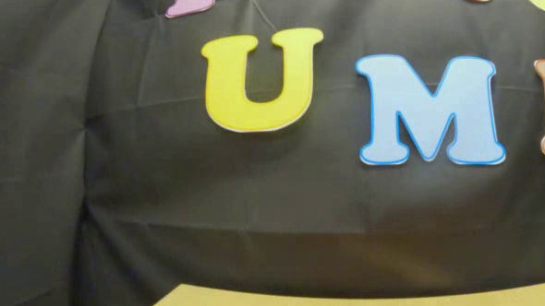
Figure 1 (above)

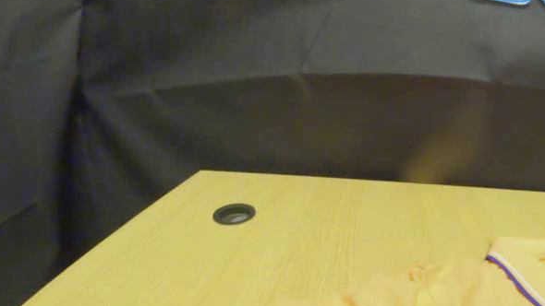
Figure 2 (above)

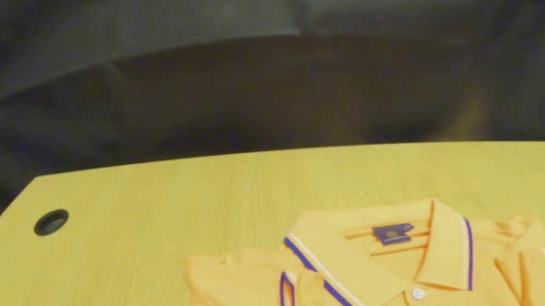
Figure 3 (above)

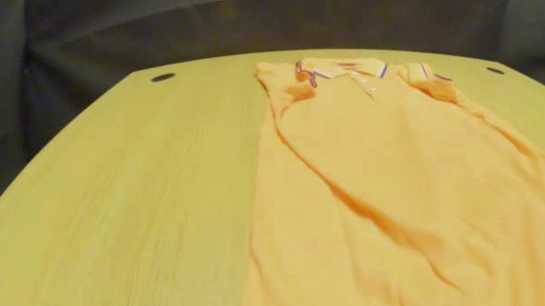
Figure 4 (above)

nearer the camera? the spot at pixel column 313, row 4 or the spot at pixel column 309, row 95 spot at pixel column 309, row 95
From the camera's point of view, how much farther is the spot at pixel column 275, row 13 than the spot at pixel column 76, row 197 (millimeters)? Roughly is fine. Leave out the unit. 444
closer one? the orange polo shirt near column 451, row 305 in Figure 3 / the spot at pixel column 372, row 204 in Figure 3 orange polo shirt near column 451, row 305 in Figure 3
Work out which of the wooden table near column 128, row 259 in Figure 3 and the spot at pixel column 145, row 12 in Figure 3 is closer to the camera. wooden table near column 128, row 259 in Figure 3
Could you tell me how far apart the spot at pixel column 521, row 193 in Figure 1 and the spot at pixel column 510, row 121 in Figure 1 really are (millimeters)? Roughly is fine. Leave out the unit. 218
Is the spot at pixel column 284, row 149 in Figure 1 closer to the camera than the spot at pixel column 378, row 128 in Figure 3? No.
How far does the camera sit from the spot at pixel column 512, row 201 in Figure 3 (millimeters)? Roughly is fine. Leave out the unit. 275
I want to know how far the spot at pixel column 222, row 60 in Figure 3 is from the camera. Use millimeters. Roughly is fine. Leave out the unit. 401
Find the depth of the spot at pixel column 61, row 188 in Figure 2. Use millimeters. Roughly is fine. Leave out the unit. 643
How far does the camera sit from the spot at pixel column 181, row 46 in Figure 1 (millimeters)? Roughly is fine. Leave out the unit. 920
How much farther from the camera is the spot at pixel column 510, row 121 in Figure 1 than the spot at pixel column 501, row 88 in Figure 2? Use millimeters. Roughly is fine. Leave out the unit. 226
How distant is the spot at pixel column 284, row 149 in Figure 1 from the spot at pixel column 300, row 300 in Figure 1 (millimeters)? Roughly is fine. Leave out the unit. 442
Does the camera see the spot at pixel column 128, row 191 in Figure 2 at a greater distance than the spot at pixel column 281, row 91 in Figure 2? Yes.
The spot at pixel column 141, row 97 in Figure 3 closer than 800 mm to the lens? Yes.
